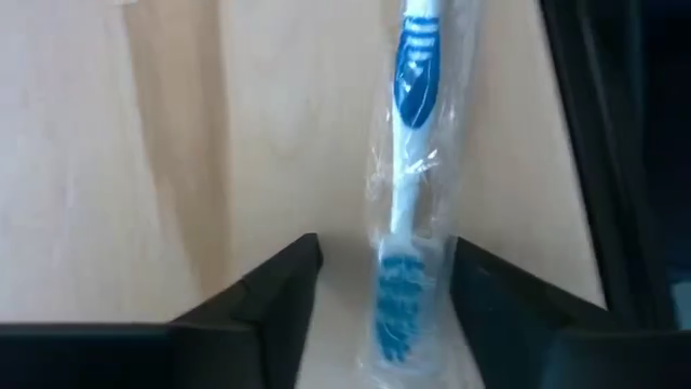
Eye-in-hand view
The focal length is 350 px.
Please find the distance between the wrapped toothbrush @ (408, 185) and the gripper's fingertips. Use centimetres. 2.8 cm.
